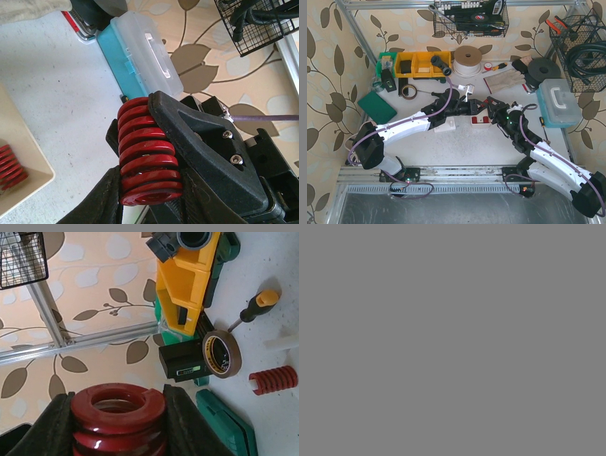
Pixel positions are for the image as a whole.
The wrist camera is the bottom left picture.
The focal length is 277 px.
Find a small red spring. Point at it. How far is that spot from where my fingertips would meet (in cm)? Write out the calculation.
Where the fingertips would meet: at (115, 402), depth ≈ 9.6 cm
Small red spring: at (273, 380), depth ≈ 35.3 cm
Forward = object depth - fingertip depth = 35.3 - 9.6 = 25.7 cm
Right of the fingertips ≈ 20.7 cm
Down from the fingertips ≈ 6.1 cm
Straight-line distance = √(forward² + right² + down²) = √(25.7² + 20.7² + 6.1²) = 33.6 cm
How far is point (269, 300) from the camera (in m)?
0.37
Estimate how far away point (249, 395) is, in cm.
52.4
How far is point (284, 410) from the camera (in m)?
0.42
